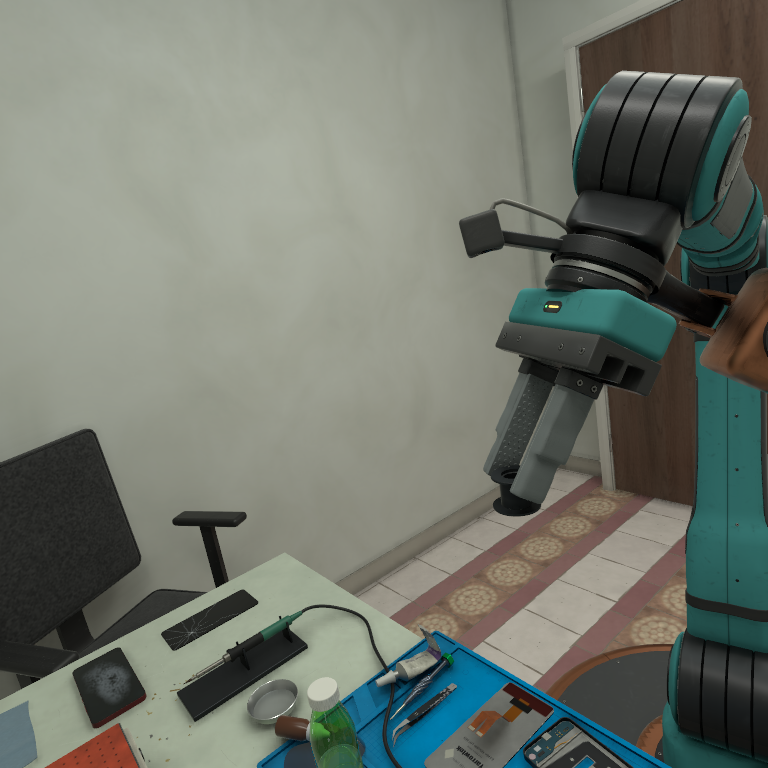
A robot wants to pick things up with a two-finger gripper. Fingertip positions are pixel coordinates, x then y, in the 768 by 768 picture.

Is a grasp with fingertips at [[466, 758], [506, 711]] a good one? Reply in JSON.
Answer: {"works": true}

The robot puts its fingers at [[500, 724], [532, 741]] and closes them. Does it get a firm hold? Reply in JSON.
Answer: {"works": false, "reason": "finger_hits_object"}

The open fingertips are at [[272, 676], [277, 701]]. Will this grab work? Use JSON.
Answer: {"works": true}

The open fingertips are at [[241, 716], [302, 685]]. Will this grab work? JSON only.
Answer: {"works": true}

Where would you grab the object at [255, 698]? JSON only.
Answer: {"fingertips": [[242, 714], [300, 685]]}

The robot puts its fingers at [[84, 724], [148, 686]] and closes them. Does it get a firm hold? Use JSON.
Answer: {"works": false, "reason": "off_balance"}

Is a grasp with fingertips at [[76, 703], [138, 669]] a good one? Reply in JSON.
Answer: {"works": true}

